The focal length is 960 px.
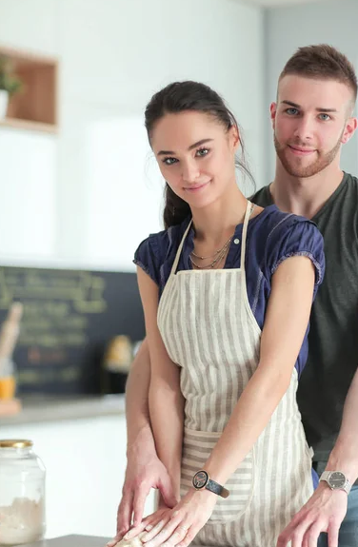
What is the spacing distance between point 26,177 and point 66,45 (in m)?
0.61

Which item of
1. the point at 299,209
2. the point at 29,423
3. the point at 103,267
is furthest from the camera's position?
the point at 103,267

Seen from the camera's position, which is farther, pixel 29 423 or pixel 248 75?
pixel 248 75

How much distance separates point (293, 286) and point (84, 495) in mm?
2353

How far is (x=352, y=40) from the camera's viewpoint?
4554 millimetres

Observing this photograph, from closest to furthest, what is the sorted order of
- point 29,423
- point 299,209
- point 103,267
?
point 299,209
point 29,423
point 103,267

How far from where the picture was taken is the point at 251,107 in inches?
191

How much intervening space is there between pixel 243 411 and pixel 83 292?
299cm

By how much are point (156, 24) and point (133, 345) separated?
1489 millimetres

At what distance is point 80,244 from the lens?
161 inches

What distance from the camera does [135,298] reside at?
4672 millimetres

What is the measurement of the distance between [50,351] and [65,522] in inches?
37.9

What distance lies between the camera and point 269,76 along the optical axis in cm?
491

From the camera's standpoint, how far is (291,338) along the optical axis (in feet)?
5.12

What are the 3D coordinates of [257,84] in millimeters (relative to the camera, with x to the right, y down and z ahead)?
(399, -963, 4897)

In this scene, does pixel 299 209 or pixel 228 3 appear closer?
pixel 299 209

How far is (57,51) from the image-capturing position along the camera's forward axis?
13.0 ft

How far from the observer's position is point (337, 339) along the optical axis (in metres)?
1.86

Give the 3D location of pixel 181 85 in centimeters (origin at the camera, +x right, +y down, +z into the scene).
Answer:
(0, -32, 163)

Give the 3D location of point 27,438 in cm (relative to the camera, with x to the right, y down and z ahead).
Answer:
(-55, 60, 349)

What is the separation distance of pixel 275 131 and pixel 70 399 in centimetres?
265

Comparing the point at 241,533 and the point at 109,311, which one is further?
the point at 109,311

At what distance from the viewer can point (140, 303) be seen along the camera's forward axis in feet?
15.3
